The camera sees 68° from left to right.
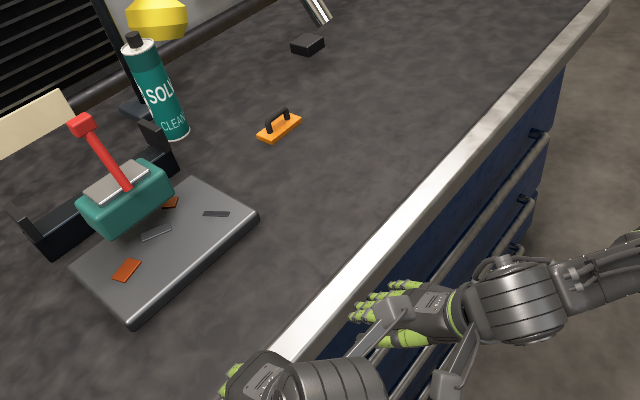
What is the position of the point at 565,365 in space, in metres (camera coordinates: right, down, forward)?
(0.749, 0.505, 1.440)

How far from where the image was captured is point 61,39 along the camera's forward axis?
2.35 metres

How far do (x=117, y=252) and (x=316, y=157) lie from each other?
16.18 inches

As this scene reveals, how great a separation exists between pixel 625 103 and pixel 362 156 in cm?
198.7

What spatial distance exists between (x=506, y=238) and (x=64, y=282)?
111.3cm

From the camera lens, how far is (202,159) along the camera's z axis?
1.02 meters

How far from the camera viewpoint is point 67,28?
2.33 meters

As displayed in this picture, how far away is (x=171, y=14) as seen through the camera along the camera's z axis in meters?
1.16

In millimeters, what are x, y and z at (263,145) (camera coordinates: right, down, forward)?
(-122, -118, 1017)

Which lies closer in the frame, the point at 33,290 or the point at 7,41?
the point at 33,290

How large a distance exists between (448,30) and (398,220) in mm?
706

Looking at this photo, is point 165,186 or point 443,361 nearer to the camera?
point 165,186

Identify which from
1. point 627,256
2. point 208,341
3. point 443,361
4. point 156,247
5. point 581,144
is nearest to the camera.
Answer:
point 627,256

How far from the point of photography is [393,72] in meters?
1.15

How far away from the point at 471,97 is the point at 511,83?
10.1 cm

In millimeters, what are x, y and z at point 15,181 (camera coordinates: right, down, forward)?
(-690, -42, 1069)

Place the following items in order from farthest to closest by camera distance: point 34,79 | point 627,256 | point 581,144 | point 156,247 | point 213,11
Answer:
point 213,11
point 34,79
point 581,144
point 156,247
point 627,256

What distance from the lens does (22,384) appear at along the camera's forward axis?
2.245 feet

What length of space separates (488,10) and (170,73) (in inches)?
35.79

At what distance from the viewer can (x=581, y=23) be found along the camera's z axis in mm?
1178

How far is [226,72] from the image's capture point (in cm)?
129.1

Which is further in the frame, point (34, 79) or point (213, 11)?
point (213, 11)

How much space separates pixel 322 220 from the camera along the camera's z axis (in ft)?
2.71
